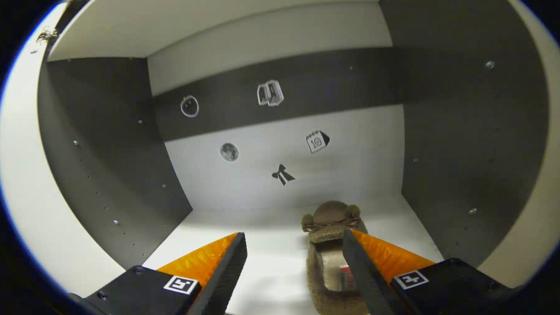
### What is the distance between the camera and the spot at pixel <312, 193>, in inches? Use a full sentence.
From the viewpoint of this photo, the spot at pixel <312, 193> is 15.9 in away.

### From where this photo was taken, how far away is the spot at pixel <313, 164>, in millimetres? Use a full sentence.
The camera sees the spot at pixel <313, 164> at a depth of 380 mm.

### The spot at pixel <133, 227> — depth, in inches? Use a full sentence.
The spot at pixel <133, 227> is at a depth of 10.8 in.

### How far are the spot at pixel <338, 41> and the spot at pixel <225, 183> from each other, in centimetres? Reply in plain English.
Straight-line distance, the spot at pixel <338, 41> to the spot at pixel <225, 183>: 40.2 cm.

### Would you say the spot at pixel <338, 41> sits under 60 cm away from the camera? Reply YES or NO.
YES

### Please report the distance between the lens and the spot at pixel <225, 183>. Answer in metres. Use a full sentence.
The estimated depth of the spot at pixel <225, 183> from the camera is 0.431 m.

